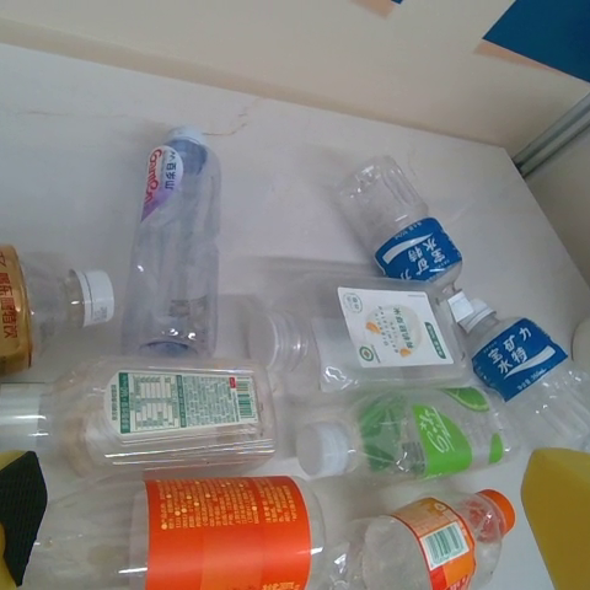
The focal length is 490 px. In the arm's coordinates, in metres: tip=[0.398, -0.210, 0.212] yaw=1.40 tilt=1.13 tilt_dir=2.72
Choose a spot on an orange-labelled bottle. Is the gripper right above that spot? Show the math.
Orange-labelled bottle: pixel (230, 531)
Where the gripper would land: (98, 568)
Error right in the picture: about 0.045 m
Error up in the picture: about 0.012 m
Picture right, in the arm's axes = (cos(yaw), sin(yaw)) = (cos(1.40), sin(1.40)) = (0.170, 0.985)
Picture up, in the arm's axes = (-sin(yaw), cos(yaw)) = (-0.985, 0.170)
Move = error right * picture right + error up * picture up = 0.045 * (0.170, 0.985) + 0.012 * (-0.985, 0.170) = (-0.004, 0.046) m
New position = tip + move = (0.398, -0.210) + (-0.004, 0.046) = (0.394, -0.164) m
Distance to move = sqrt((-0.004)^2 + 0.046^2) = 0.046 m
Lined up (within 0.02 m)? 0.046 >= 0.02, so no
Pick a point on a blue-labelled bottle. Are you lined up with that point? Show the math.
Blue-labelled bottle: pixel (418, 252)
Where the gripper would land: (98, 568)
Error right in the picture: about 0.199 m
Error up in the picture: about 0.232 m
Picture right, in the arm's axes = (cos(yaw), sin(yaw)) = (cos(1.40), sin(1.40)) = (0.170, 0.985)
Picture up, in the arm's axes = (-sin(yaw), cos(yaw)) = (-0.985, 0.170)
Move = error right * picture right + error up * picture up = 0.199 * (0.170, 0.985) + 0.232 * (-0.985, 0.170) = (-0.195, 0.235) m
New position = tip + move = (0.398, -0.210) + (-0.195, 0.235) = (0.203, 0.025) m
Distance to move = sqrt((-0.195)^2 + 0.235^2) = 0.305 m
Lined up (within 0.02 m)? 0.305 >= 0.02, so no
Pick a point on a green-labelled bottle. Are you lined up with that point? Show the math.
Green-labelled bottle: pixel (433, 433)
Where the gripper would land: (98, 568)
Error right in the picture: about 0.180 m
Error up in the picture: about 0.078 m
Picture right, in the arm's axes = (cos(yaw), sin(yaw)) = (cos(1.40), sin(1.40)) = (0.170, 0.985)
Picture up, in the arm's axes = (-sin(yaw), cos(yaw)) = (-0.985, 0.170)
Move = error right * picture right + error up * picture up = 0.180 * (0.170, 0.985) + 0.078 * (-0.985, 0.170) = (-0.046, 0.191) m
New position = tip + move = (0.398, -0.210) + (-0.046, 0.191) = (0.352, -0.019) m
Distance to move = sqrt((-0.046)^2 + 0.191^2) = 0.196 m
Lined up (within 0.02 m)? 0.196 >= 0.02, so no
